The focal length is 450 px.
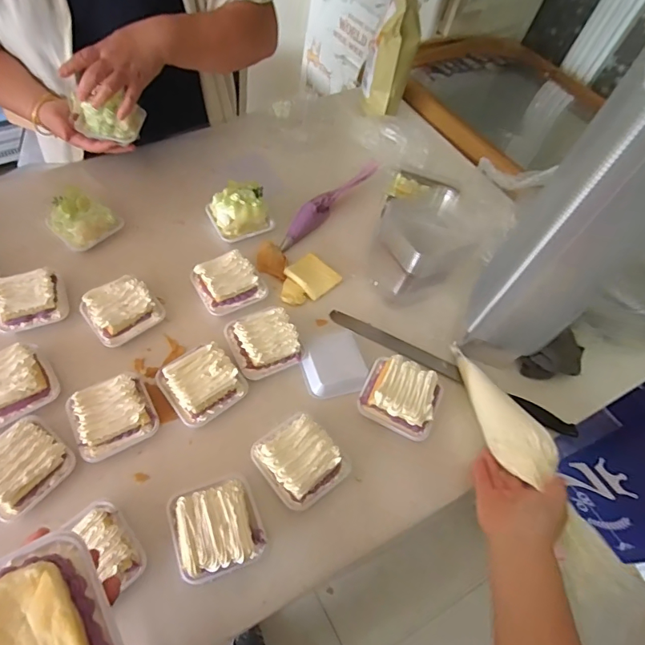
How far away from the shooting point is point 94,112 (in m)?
0.676

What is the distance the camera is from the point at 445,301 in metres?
0.748

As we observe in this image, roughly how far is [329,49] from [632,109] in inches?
59.96

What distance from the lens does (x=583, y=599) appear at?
512 mm

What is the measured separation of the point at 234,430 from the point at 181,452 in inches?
2.89

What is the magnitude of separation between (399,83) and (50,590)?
0.987m

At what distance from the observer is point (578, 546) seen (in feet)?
1.747

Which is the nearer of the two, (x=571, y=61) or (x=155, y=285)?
(x=155, y=285)

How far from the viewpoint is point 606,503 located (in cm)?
105.6

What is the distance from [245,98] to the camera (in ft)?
6.875

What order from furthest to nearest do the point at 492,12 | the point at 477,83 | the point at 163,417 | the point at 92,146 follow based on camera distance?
the point at 477,83, the point at 492,12, the point at 92,146, the point at 163,417

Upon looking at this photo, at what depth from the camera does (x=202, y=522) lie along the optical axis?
18.65 inches

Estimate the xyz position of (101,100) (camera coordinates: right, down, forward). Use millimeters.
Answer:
(-338, -337, 636)

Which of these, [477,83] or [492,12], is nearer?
[492,12]

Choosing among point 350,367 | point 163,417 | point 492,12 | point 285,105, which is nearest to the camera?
point 163,417

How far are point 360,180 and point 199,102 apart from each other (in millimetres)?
362

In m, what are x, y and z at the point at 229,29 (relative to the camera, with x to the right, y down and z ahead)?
(-0.152, -0.465, 0.694)

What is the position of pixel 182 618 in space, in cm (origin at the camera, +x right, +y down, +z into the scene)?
(-14.8, 30.7, 44.6)

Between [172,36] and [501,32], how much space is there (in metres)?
1.162

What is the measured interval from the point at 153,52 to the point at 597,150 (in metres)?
0.597

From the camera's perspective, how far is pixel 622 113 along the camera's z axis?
0.406 metres

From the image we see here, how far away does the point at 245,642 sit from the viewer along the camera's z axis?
117.7 centimetres
